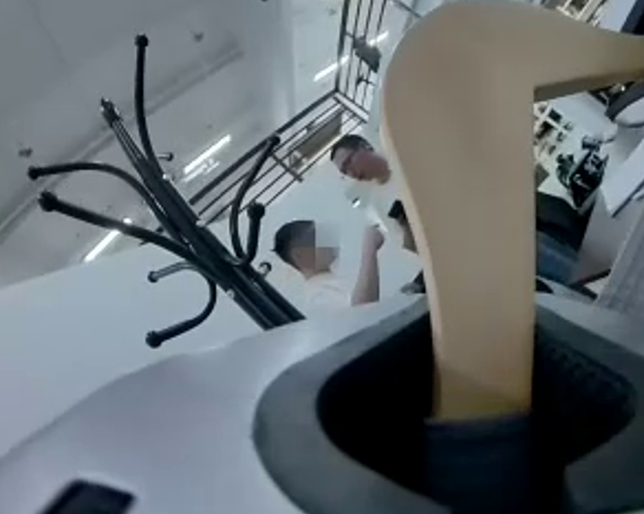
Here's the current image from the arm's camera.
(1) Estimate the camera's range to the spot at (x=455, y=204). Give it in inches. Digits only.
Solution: 3.5
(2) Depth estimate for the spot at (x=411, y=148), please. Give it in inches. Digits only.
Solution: 3.5
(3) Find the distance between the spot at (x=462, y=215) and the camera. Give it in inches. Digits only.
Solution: 3.4
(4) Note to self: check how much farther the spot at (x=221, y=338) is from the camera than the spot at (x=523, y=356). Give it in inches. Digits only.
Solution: 106.5
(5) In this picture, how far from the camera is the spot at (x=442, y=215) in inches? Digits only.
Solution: 3.5
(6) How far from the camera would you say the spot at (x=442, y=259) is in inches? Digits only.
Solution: 3.5
